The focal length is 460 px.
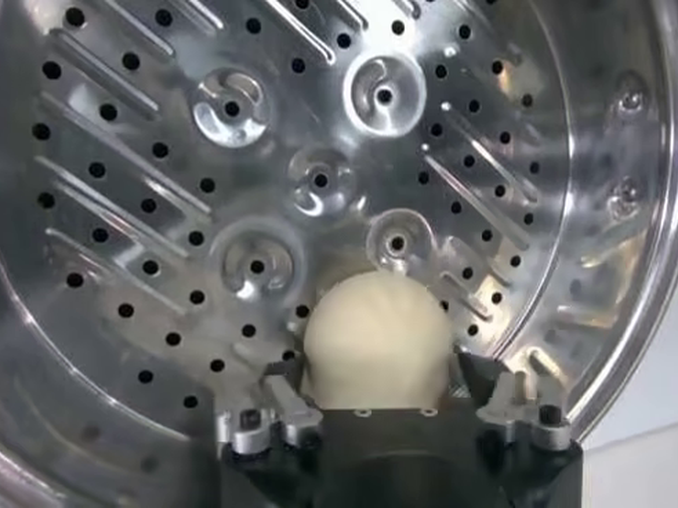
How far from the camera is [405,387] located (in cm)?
22.0

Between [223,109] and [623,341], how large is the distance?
8.06 inches

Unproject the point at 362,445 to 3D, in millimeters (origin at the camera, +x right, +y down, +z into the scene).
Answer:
(8, 60, 142)

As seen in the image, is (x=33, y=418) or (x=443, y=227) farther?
(x=443, y=227)

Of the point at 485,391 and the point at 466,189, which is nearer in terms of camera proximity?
the point at 485,391

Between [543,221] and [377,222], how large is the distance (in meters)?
0.098

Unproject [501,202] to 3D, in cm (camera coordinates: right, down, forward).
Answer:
(9.0, -2.8, 24.6)

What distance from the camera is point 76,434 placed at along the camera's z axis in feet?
0.630

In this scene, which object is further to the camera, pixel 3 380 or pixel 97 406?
pixel 97 406

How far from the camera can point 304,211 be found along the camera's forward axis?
224mm

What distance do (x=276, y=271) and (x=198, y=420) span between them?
8.5 centimetres

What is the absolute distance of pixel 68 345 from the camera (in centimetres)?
21.2

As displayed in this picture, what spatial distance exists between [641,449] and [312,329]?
17.64 inches

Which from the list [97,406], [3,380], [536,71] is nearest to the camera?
[3,380]

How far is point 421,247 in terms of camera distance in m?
0.240

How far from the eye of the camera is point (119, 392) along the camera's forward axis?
0.219 meters

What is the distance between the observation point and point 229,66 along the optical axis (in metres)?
0.205

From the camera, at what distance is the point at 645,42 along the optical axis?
0.600 ft

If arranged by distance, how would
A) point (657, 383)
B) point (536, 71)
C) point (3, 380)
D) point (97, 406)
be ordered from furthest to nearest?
1. point (657, 383)
2. point (536, 71)
3. point (97, 406)
4. point (3, 380)

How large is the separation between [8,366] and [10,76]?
0.378 ft

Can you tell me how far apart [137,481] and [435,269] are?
0.169 m

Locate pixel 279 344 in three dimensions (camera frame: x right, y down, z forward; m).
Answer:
(-0.030, 0.046, 0.232)

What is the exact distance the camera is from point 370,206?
0.231m
